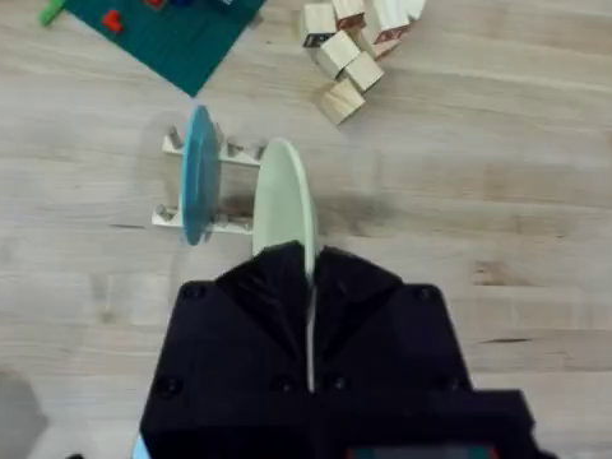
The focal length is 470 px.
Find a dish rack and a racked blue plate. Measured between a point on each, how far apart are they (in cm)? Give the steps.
Dish rack: at (233, 228), depth ≈ 43.8 cm
Racked blue plate: at (198, 172), depth ≈ 33.9 cm
Offset across the image ≈ 4.3 cm
Depth offset = 43.8 - 33.9 = 9.9 cm
Straight-line distance = √(offset across the image² + depth offset²) = √(4.3² + 9.9²) = 10.8 cm
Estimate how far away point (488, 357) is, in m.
0.492
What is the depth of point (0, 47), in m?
0.427
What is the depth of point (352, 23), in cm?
46.7
